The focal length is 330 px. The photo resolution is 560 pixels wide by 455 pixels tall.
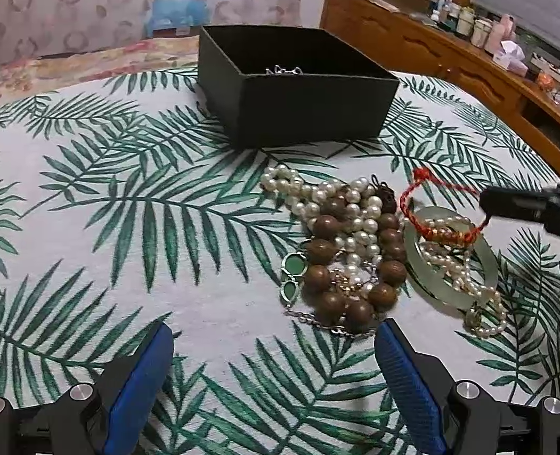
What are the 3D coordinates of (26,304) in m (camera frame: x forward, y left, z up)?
(0.122, 0.124, -0.037)

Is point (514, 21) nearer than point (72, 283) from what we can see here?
No

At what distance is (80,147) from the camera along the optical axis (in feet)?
0.668

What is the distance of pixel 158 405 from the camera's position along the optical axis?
0.110 metres

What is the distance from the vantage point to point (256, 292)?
153mm

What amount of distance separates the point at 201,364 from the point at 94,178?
138 millimetres

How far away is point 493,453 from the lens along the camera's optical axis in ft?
0.154

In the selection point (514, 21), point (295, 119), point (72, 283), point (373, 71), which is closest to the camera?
point (72, 283)

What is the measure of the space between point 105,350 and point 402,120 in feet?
1.029

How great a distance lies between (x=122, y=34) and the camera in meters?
1.572

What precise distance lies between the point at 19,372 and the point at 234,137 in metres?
0.188

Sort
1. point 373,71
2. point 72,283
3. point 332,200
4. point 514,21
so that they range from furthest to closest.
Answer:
point 514,21
point 373,71
point 332,200
point 72,283

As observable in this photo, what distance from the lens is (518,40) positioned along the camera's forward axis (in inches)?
41.97

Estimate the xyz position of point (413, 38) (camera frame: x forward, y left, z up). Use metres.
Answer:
(1.347, -0.669, 0.950)

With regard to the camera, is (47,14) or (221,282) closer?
(221,282)

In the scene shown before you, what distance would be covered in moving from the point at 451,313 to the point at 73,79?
1.252 metres

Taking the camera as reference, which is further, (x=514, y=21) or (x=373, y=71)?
(x=514, y=21)

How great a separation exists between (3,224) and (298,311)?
183 millimetres

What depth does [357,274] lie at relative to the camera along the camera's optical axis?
6.36 inches

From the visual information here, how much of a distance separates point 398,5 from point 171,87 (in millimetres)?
1698

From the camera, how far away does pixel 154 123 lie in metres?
0.234

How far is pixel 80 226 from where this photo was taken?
15.9cm

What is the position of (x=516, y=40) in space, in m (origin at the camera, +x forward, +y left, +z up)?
(1.068, -1.127, 0.909)
